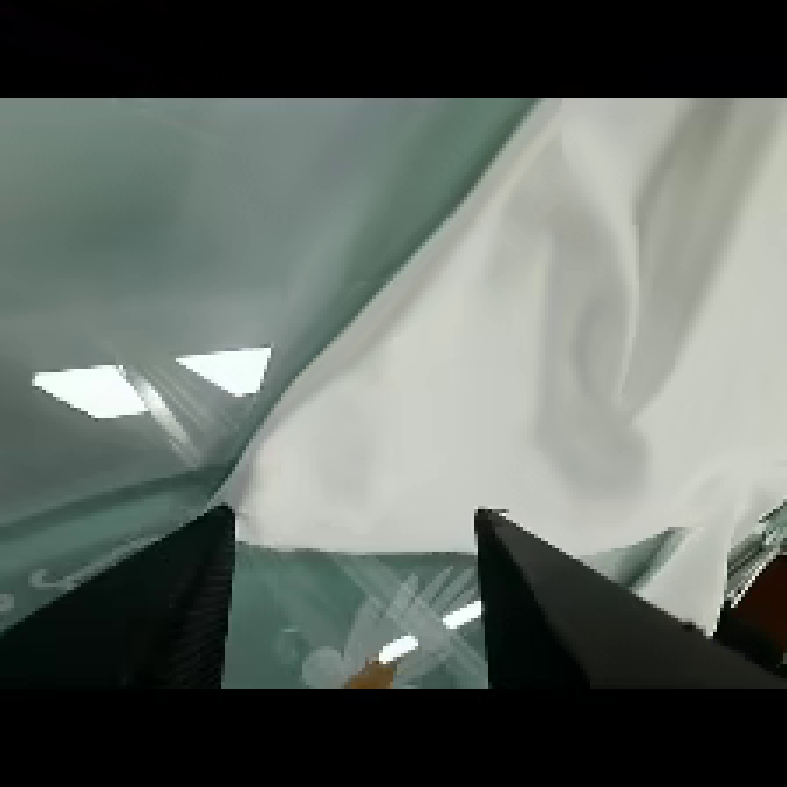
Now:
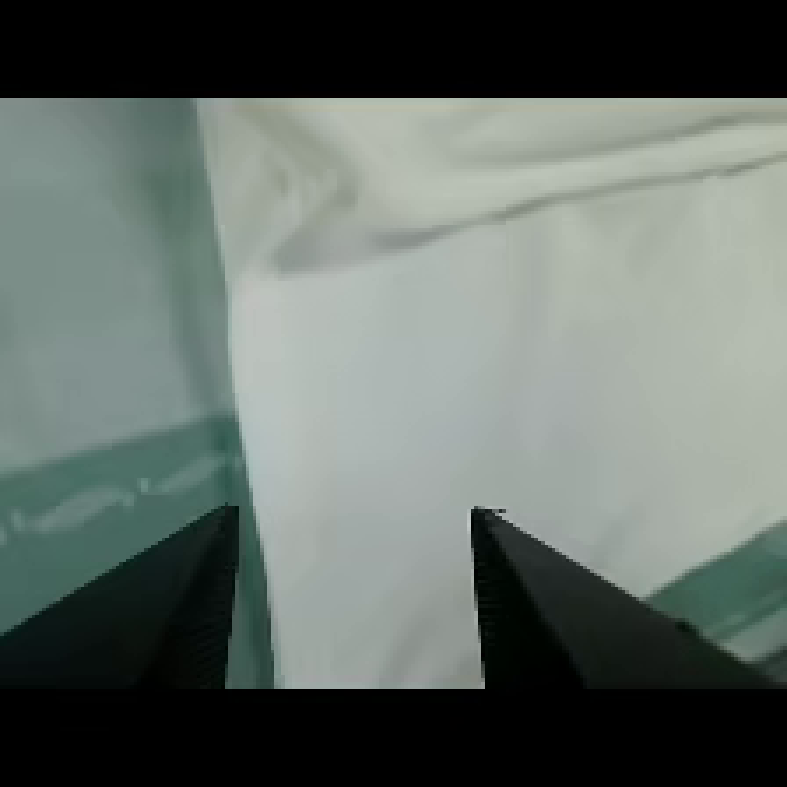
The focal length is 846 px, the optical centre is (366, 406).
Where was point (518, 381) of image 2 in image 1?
[543, 433]
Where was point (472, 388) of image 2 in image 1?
[511, 436]
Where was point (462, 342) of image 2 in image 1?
[526, 388]
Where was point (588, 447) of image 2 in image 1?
[554, 502]
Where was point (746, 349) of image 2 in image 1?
[682, 422]
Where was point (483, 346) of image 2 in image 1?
[538, 394]
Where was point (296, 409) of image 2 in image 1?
[375, 444]
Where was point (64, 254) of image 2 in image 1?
[247, 213]
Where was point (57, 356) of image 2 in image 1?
[182, 348]
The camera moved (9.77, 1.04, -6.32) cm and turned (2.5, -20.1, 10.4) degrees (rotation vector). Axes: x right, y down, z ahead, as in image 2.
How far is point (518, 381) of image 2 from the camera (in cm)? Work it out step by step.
Same point in image 1: (543, 433)
Lens distortion: small
With the camera's turn undone = (543, 433) rotated by (-2.5, 20.1, -10.4) degrees = (898, 410)
Parallax in x = 898 − 518 = 380 px
Pixels from centre = 898 − 366 = 532 px
Depth = (focal length × move right − pixels from centre × move ahead) ÷ parallax = (846 × 9.77 − 532 × (-6.32)) ÷ 380 = (8265.42 − (-3362.24)) ÷ 380 = 11627.66 ÷ 380 = 30.6 cm
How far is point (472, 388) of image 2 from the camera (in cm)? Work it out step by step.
Same point in image 1: (511, 436)
Lens distortion: small
With the camera's turn undone = (511, 436) rotated by (-2.5, 20.1, -10.4) degrees = (857, 420)
Parallax in x = 857 − 472 = 385 px
Pixels from centre = 857 − 366 = 491 px
Depth = (focal length × move right − pixels from centre × move ahead) ÷ parallax = (846 × 9.77 − 491 × (-6.32)) ÷ 385 = (8265.42 − (-3103.12)) ÷ 385 = 11368.54 ÷ 385 = 29.5 cm
